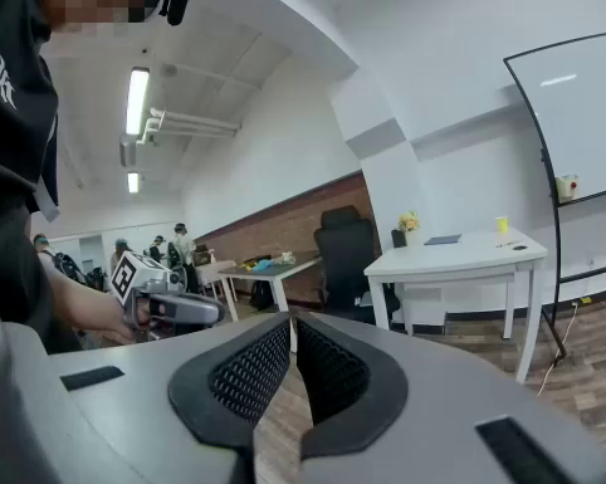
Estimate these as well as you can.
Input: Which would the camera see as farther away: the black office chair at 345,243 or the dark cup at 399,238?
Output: black office chair
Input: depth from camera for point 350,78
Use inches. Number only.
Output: 44.0
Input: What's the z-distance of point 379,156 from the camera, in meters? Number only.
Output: 1.311
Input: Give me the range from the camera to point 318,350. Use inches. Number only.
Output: 3.8
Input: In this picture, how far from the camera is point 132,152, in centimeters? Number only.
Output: 207.6
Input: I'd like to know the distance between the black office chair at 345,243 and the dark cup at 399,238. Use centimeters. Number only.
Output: 49.8
